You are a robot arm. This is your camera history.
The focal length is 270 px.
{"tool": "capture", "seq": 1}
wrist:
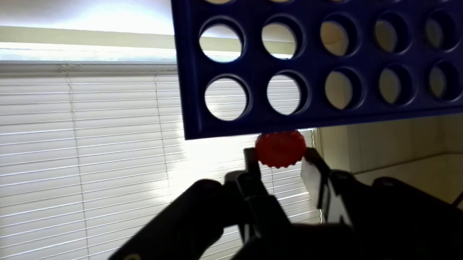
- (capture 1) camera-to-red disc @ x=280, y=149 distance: 16 centimeters
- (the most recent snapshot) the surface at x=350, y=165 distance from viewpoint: 90 centimeters
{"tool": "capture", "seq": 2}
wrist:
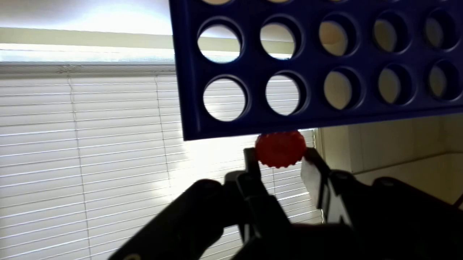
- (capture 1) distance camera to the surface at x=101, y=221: 64 centimeters
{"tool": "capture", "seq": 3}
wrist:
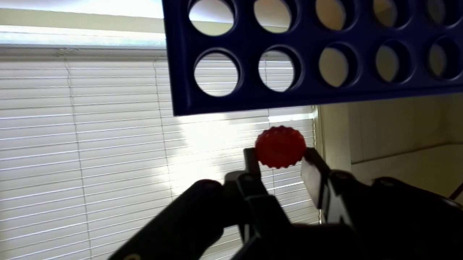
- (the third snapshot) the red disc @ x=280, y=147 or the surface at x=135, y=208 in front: the red disc @ x=280, y=147
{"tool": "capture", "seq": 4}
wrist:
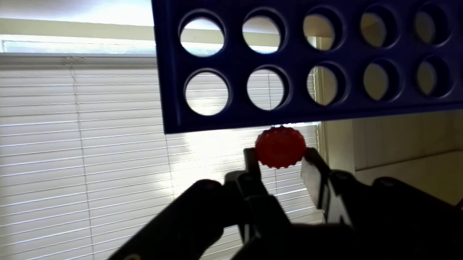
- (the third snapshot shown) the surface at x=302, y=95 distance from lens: 15 centimeters
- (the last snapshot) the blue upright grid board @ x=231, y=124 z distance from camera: 15 centimeters
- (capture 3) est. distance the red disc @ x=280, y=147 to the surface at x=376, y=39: 9 centimeters
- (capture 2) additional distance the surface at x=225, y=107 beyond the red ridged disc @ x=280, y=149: 62 centimeters
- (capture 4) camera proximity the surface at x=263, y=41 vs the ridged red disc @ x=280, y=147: the ridged red disc @ x=280, y=147
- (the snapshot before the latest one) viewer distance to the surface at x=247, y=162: 14 centimeters
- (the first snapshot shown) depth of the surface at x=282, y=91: 82 centimeters
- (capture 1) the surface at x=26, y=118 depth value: 59 centimeters
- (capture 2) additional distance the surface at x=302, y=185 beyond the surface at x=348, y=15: 72 centimeters
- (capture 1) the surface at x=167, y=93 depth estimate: 71 centimeters
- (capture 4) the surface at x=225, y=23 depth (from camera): 15 centimeters
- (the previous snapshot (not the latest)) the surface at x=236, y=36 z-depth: 15 centimeters
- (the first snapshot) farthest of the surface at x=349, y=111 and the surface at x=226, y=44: the surface at x=226, y=44
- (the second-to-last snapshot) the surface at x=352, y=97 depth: 16 centimeters
